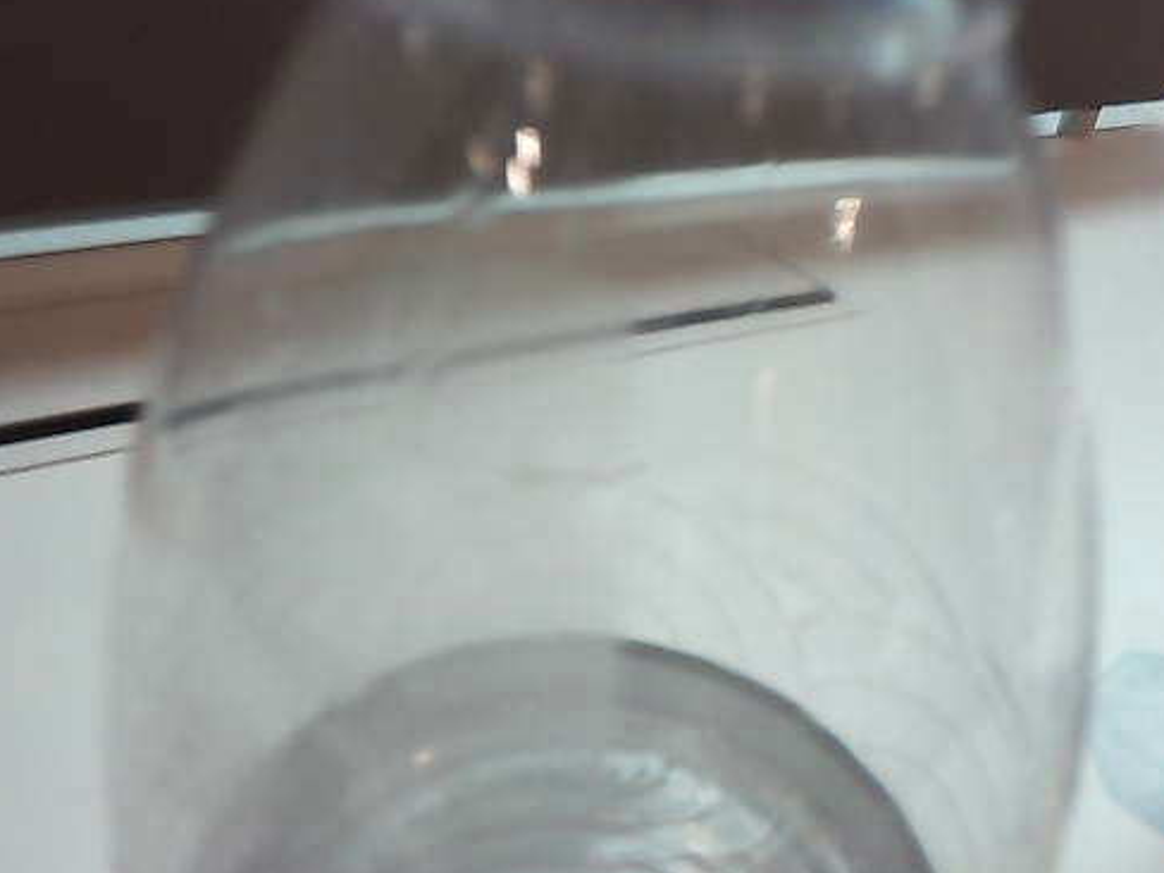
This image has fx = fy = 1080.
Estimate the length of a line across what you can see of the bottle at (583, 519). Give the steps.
Actual span ≈ 30.7 cm
Edge pixels: (127, 519), (1093, 519)
Apparent span = 1093 - 127 = 966 px
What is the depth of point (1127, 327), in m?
0.50
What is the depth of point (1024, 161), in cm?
64.1
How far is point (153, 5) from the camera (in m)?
0.40
